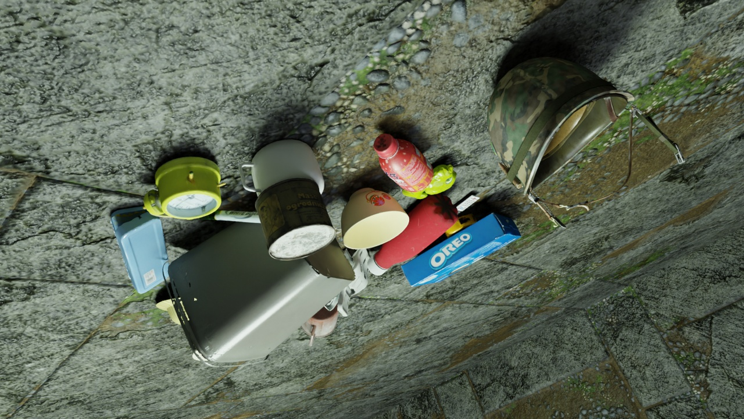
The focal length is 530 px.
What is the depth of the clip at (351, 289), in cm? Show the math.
Edges: (368, 252), (337, 311)
True size ≈ 13.9 cm
Apparent size = √((368 - 337)² + (311 - 252)²) = 67 px
Depth = focal length · true size / apparent size = 530 · 13.9 / 67 = 110.0 cm
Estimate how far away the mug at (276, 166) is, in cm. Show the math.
Edges: (239, 166), (320, 168)
True size ≈ 11.3 cm
Apparent size = √((320 - 239)² + (168 - 166)²) = 81 px
Depth = focal length · true size / apparent size = 530 · 11.3 / 81 = 73.9 cm
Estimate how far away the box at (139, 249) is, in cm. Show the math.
Edges: (130, 207), (156, 286)
True size ≈ 12.7 cm
Apparent size = √((156 - 130)² + (286 - 207)²) = 83 px
Depth = focal length · true size / apparent size = 530 · 12.7 / 83 = 81.1 cm
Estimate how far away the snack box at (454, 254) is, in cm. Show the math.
Edges: (407, 281), (513, 221)
True size ≈ 27.4 cm
Apparent size = √((513 - 407)² + (281 - 221)²) = 122 px
Depth = focal length · true size / apparent size = 530 · 27.4 / 122 = 119.0 cm
